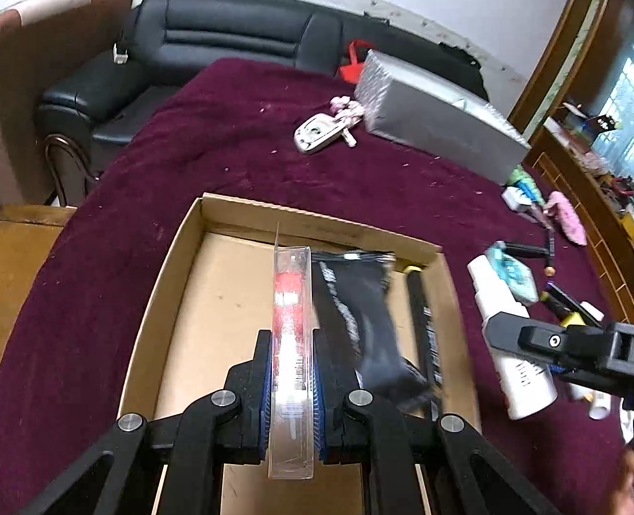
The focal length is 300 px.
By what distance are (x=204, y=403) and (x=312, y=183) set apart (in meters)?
0.263

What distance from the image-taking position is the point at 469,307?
0.270 metres

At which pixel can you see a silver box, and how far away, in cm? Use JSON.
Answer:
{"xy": [435, 122], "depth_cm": 39.3}

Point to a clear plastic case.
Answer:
(291,325)

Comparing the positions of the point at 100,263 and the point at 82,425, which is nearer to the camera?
the point at 82,425

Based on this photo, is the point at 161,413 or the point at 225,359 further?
the point at 225,359

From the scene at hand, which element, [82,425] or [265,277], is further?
[265,277]

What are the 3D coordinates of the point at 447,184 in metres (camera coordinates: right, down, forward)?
(0.190, -0.105, 0.402)

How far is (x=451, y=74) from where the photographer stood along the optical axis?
1229 millimetres

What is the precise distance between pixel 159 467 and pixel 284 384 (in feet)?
0.157

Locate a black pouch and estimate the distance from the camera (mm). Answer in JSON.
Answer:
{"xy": [356, 309], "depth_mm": 180}

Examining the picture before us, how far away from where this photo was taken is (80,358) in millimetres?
132

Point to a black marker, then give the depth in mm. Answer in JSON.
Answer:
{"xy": [427, 325], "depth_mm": 220}

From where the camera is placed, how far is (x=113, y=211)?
0.201m

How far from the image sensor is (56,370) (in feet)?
0.397

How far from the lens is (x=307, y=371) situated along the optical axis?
3.65 inches

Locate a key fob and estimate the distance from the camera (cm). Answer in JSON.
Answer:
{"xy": [316, 135], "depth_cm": 34.2}

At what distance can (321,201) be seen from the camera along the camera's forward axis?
0.963 ft

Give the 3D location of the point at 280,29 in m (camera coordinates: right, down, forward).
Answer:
(-0.130, -0.987, 1.027)

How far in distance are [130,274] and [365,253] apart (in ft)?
0.551

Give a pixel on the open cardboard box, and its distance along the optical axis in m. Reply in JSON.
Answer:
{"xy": [167, 285], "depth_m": 0.162}

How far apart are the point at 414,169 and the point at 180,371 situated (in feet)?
1.225

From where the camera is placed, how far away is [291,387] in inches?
3.57
